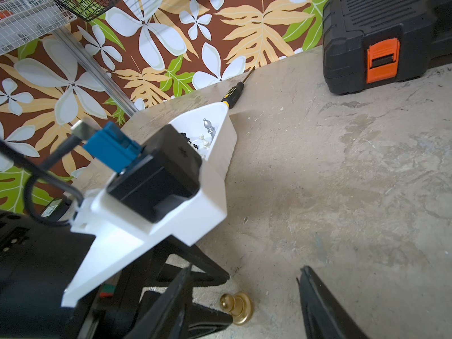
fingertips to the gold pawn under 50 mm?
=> nope
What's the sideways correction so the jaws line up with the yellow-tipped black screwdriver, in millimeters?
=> left by 35 mm
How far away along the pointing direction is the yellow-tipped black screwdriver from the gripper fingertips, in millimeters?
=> 420 mm
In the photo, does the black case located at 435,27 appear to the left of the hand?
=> nope
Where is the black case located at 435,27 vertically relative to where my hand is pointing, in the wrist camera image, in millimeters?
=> up by 129 mm
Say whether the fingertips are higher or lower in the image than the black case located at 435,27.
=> lower
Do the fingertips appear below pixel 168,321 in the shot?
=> nope
